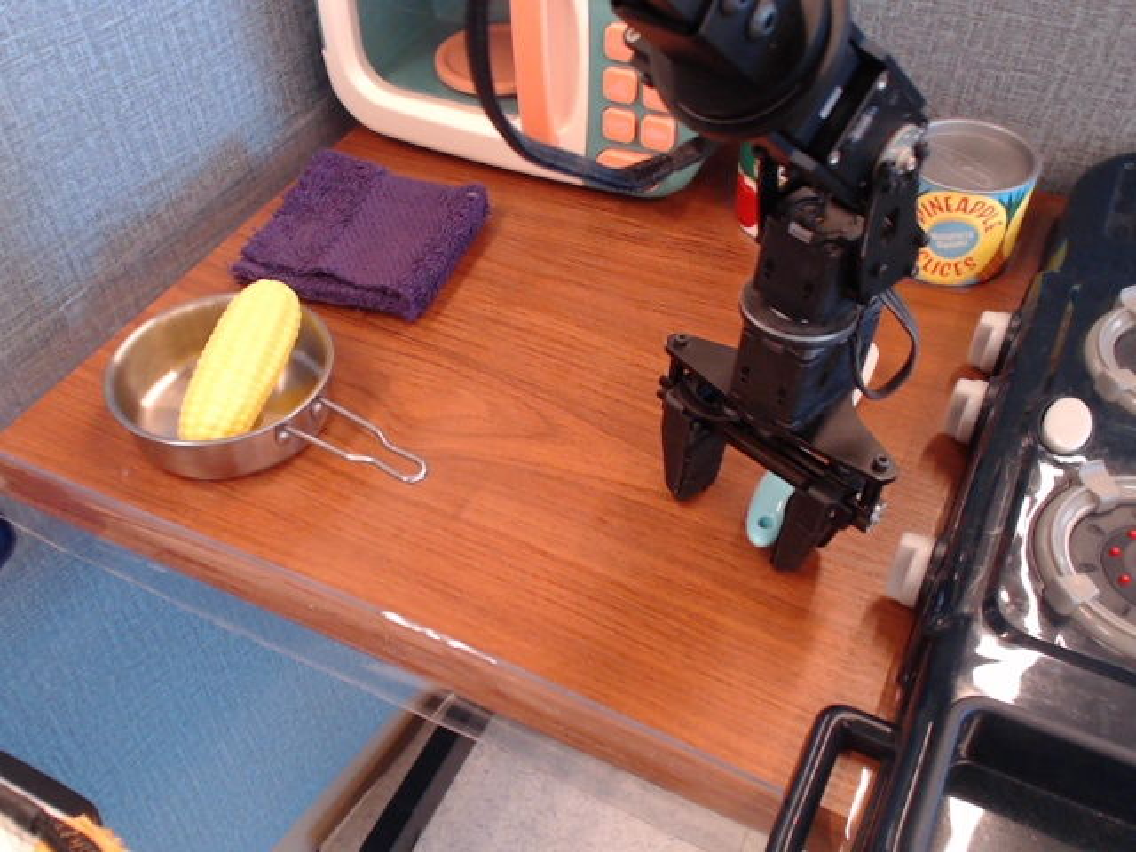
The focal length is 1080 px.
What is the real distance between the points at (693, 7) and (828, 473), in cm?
20.8
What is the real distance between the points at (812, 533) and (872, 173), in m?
0.14
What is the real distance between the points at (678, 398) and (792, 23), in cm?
19.3
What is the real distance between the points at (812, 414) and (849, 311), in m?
0.04
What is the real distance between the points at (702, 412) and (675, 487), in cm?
4.2
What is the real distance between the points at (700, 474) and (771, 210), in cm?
13.9
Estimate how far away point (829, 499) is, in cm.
38.2
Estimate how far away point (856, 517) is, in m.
0.39
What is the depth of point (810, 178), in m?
0.29
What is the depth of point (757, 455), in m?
0.41
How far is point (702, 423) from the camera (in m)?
0.42
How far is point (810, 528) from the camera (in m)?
0.39
